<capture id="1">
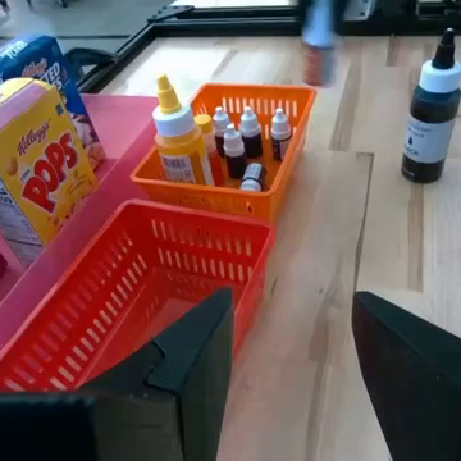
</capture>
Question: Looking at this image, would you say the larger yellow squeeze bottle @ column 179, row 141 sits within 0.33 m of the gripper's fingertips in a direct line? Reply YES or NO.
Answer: YES

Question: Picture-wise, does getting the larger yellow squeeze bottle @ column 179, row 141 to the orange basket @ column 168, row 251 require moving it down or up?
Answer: down

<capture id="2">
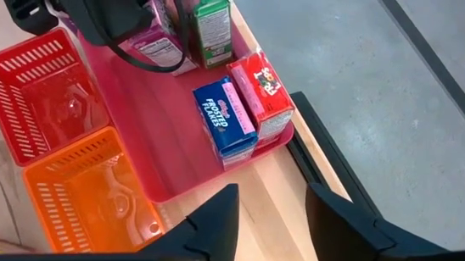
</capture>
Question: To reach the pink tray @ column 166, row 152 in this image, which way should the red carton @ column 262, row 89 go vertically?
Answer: down

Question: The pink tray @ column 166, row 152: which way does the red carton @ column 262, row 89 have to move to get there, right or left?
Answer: left

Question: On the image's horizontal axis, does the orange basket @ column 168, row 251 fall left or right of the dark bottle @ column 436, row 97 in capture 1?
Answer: left

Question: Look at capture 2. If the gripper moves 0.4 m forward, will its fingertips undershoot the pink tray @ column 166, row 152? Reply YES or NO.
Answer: NO

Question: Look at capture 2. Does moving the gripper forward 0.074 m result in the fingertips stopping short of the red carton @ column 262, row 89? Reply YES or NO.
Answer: YES

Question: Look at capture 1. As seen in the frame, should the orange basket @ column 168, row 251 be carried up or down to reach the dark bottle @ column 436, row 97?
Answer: up

